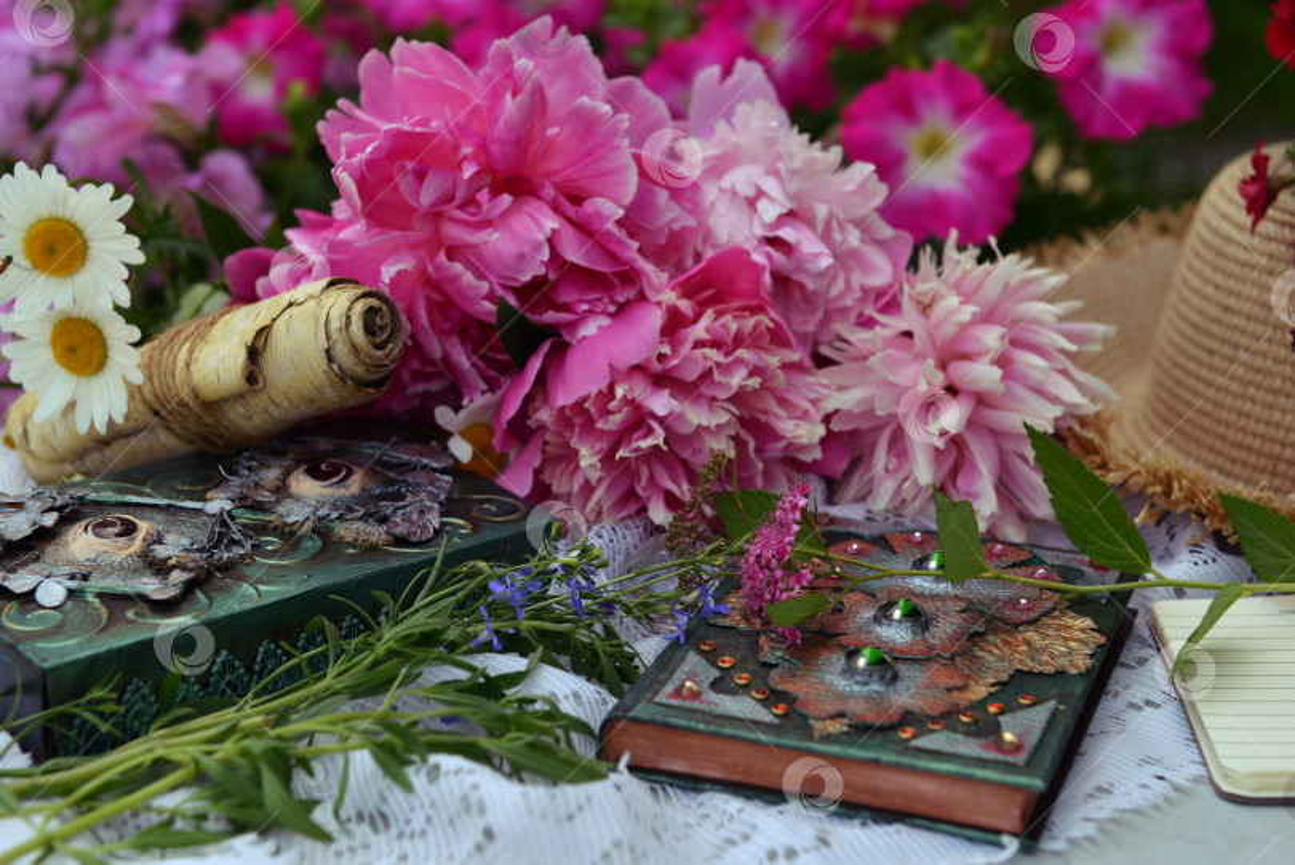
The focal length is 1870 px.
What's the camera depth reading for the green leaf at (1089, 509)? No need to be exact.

70 cm

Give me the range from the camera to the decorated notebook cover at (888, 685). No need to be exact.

66 cm

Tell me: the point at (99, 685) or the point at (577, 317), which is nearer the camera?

the point at (99, 685)

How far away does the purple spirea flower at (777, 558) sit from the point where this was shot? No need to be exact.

70 cm

